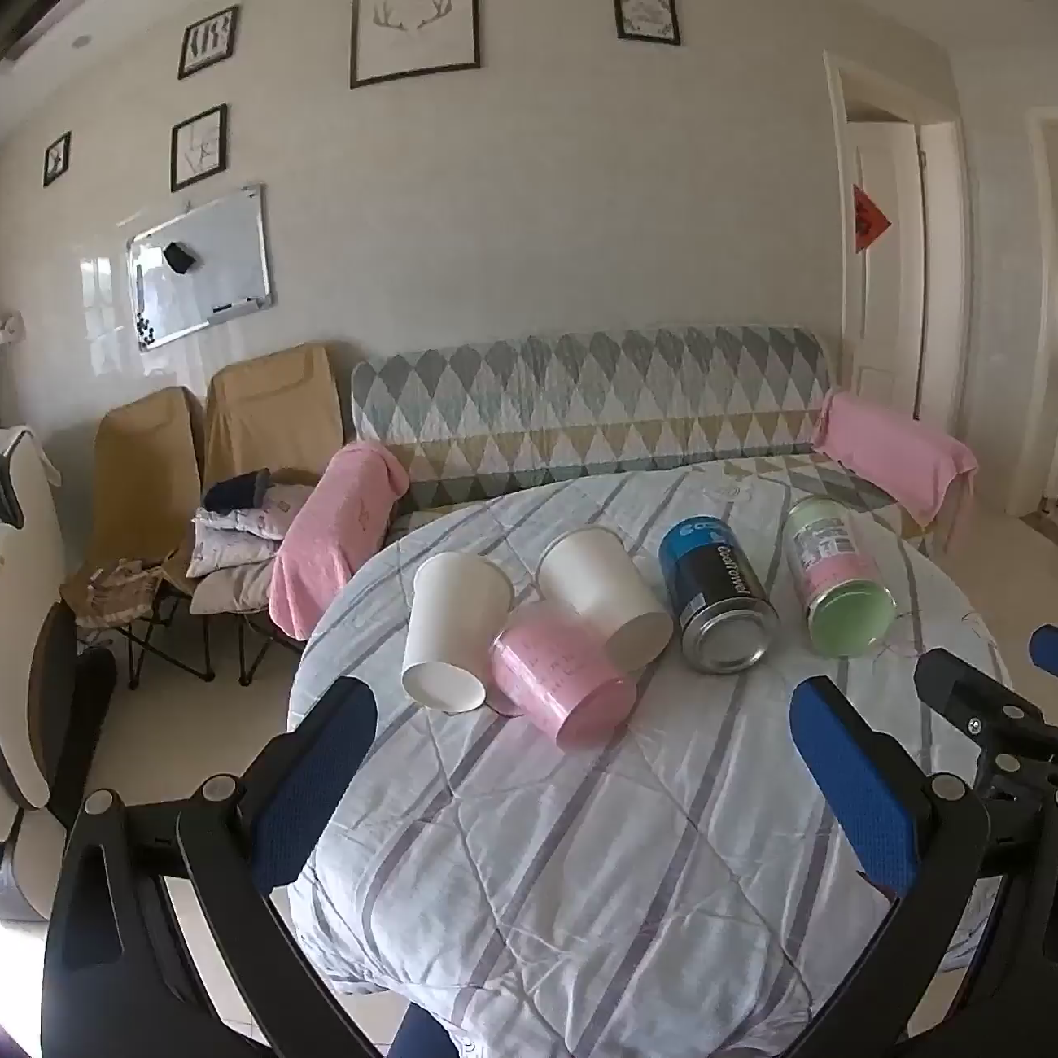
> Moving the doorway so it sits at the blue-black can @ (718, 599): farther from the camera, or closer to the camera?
closer
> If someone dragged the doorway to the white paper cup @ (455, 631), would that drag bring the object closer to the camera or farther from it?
closer
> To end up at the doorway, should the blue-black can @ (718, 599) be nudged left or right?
right
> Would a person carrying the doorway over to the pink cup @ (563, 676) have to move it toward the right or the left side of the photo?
left
